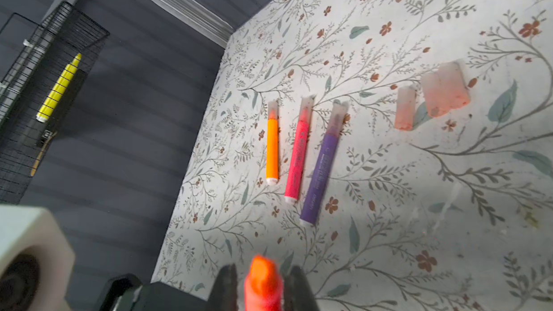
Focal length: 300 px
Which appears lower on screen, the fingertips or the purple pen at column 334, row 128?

The fingertips.

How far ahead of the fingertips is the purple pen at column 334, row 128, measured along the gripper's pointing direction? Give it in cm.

23.4 centimeters.

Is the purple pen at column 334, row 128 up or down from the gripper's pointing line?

Down.

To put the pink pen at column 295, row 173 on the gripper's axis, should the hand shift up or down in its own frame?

Down.

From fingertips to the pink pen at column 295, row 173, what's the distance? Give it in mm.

274 millimeters.

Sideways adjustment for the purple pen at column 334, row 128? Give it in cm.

Right 8.3 centimeters.

